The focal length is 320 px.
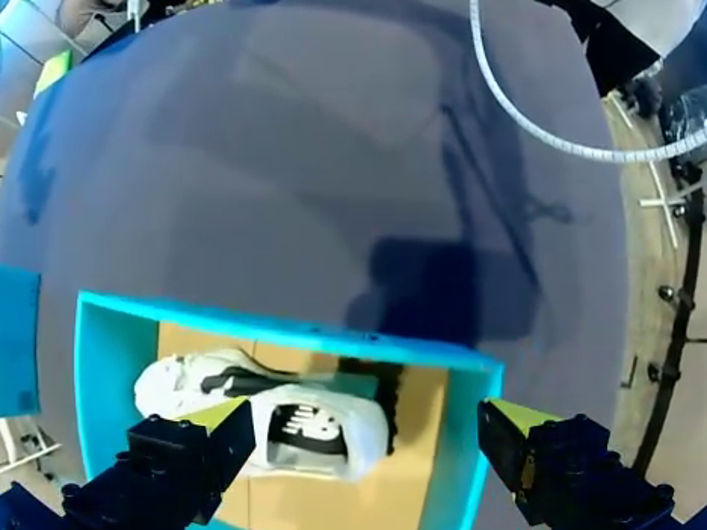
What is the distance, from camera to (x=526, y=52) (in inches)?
14.57

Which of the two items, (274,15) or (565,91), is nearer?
(565,91)

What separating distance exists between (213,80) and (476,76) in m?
0.405

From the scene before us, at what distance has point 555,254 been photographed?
1.036ft

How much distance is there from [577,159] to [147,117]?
679 mm

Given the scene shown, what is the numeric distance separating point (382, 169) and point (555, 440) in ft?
1.094

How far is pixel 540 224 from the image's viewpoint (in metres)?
0.324

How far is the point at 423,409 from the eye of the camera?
0.985 feet

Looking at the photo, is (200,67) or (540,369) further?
(200,67)

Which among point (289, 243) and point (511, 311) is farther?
point (289, 243)

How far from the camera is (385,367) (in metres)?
0.313

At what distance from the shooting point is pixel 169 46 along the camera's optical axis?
1.555 ft

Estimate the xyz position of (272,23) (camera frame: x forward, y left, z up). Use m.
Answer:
(0.438, 0.149, 0.433)

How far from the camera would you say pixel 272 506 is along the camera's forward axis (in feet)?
0.968

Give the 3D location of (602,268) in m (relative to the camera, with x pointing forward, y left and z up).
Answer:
(0.304, -0.302, 0.001)

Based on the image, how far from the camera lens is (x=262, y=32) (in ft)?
1.428

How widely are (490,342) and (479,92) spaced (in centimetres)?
32.2
